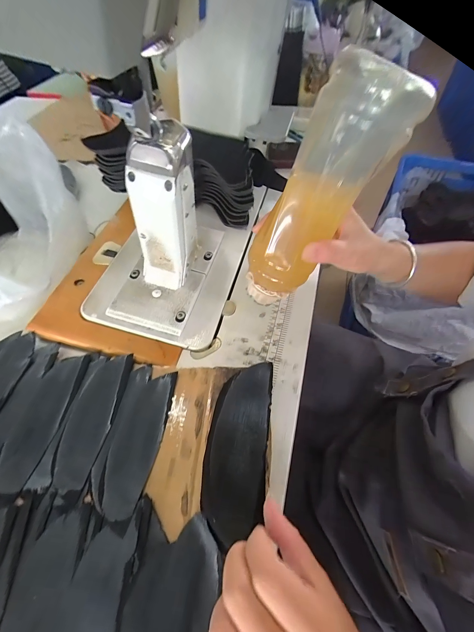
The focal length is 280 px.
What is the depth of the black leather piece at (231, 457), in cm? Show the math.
Edge pixels: (240, 371), (229, 548)
Real span ~ 15.9 cm
Apparent span = sqrt((240 - 229)**2 + (548 - 371)**2) = 177 px
Depth = focal length * real span / apparent span = 280 * 15.9 / 177 = 25.2 cm
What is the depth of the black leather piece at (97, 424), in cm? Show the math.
Edge pixels: (119, 356), (59, 491)
Real span ~ 15.8 cm
Apparent span = sqrt((119 - 59)**2 + (491 - 356)**2) = 148 px
Depth = focal length * real span / apparent span = 280 * 15.8 / 148 = 29.9 cm
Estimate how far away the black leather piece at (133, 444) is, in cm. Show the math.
Edge pixels: (168, 374), (108, 521)
Real span ~ 16.4 cm
Apparent span = sqrt((168 - 108)**2 + (521 - 374)**2) = 159 px
Depth = focal length * real span / apparent span = 280 * 16.4 / 159 = 28.9 cm
